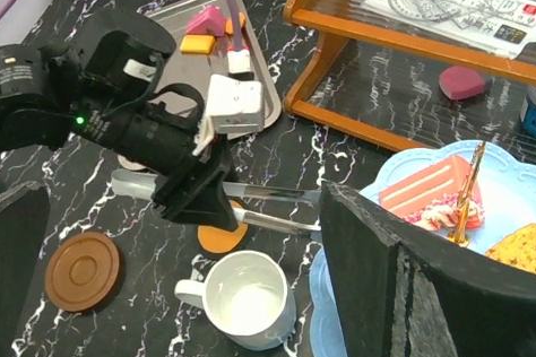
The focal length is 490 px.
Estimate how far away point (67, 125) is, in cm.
39.7
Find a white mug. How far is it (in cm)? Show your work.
Pixel: (242, 296)
Edge pixels: (211, 268), (292, 329)
Apparent size = sqrt((292 - 211)^2 + (329 - 268)^2) = 101 px
Physical size: about 10.6 cm
Distance = focal length * physical size / apparent size = 490 * 10.6 / 101 = 51.4 cm
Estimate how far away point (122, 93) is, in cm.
40.6
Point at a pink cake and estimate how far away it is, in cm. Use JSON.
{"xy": [418, 198], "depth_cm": 35.2}
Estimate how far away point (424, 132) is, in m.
0.634
